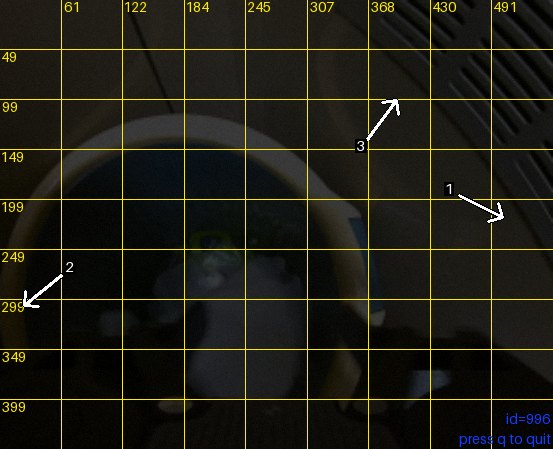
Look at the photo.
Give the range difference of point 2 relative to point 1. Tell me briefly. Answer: 8.6 centimetres farther.
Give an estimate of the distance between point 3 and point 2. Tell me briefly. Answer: It's about 29.6 centimetres.
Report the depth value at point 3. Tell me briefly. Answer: Approximately 14.0 centimetres.
